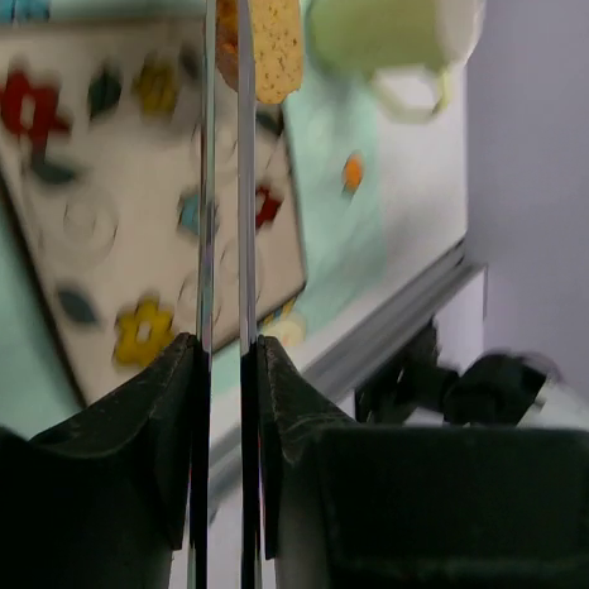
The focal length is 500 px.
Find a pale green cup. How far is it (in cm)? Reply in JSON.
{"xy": [369, 27], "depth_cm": 35.6}
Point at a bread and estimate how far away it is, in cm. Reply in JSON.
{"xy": [285, 67], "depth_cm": 23.7}
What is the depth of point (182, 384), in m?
0.104
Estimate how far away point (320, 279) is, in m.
0.460
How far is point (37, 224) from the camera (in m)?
0.244
